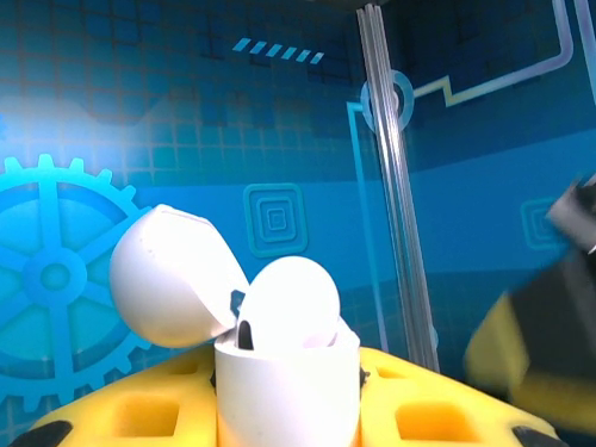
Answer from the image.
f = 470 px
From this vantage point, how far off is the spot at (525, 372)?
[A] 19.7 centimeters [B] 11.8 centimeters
A
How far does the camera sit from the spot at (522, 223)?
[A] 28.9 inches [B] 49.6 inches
A
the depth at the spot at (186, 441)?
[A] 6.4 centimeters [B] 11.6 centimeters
A
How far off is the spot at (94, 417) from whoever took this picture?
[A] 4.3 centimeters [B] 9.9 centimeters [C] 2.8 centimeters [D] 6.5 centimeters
D
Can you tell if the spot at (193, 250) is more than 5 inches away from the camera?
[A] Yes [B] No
B
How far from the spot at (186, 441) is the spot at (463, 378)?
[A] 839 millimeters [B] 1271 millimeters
A
